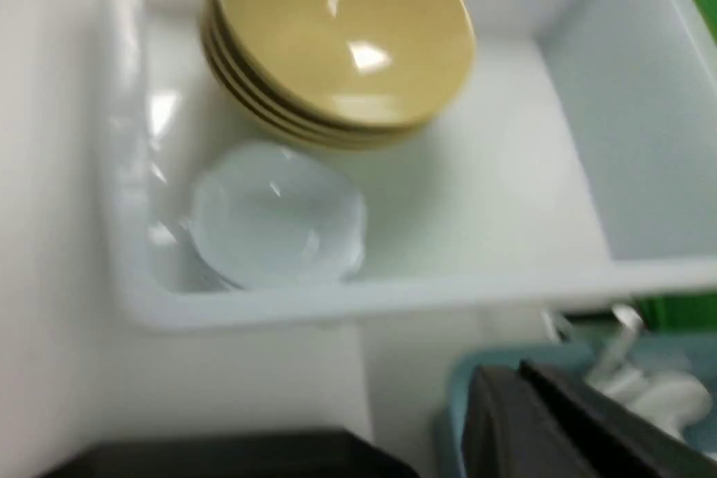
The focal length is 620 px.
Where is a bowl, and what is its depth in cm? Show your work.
Position in the image: (278, 209)
Endpoints: (191, 214), (365, 214)
Size in the image = 365 - 191 = 174 px
Actual size ≈ 12.2 cm
Distance = focal length × actual size / size in the image = 620 × 12.2 / 174 = 43.5 cm
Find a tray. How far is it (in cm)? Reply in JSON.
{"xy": [541, 202], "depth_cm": 57.9}
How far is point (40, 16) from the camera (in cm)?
53.7
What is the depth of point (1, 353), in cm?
42.0
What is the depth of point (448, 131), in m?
0.587
